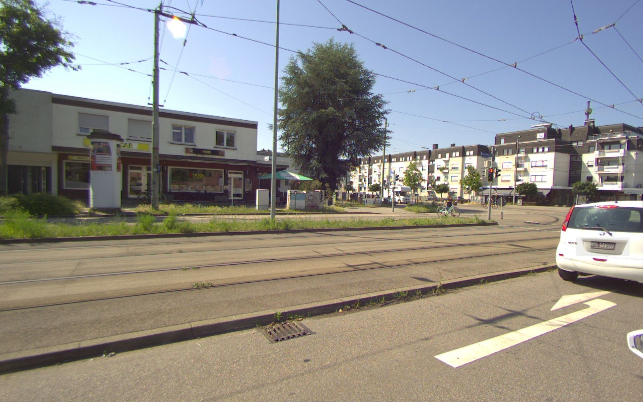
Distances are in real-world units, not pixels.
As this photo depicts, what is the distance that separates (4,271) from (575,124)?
275 feet

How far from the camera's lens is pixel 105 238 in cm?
872

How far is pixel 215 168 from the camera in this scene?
33678mm

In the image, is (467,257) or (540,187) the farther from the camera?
(540,187)

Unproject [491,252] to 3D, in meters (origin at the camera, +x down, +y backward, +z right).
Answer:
(1.25, -8.74, 4.43)

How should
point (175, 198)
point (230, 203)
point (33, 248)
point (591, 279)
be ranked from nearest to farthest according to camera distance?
point (591, 279) < point (33, 248) < point (175, 198) < point (230, 203)

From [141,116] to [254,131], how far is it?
8.57m

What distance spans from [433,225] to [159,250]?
11.7 m

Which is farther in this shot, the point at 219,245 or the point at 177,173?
the point at 177,173

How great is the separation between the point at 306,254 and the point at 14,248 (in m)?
6.44

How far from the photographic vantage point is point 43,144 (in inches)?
844

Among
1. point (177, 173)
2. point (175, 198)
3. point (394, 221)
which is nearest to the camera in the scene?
point (394, 221)

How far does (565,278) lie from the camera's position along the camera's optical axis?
21.4 ft

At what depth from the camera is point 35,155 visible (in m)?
22.7

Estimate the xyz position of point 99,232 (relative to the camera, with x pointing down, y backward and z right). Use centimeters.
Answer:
(76, -892, -608)

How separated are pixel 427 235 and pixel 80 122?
2387 centimetres

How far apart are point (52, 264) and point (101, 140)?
13856 mm

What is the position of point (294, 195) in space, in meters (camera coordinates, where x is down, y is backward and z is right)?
(-0.59, -24.37, -2.19)

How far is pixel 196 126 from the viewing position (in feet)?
86.0

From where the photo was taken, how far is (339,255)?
25.0ft

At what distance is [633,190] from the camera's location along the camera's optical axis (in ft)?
190

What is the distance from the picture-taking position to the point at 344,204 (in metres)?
29.6
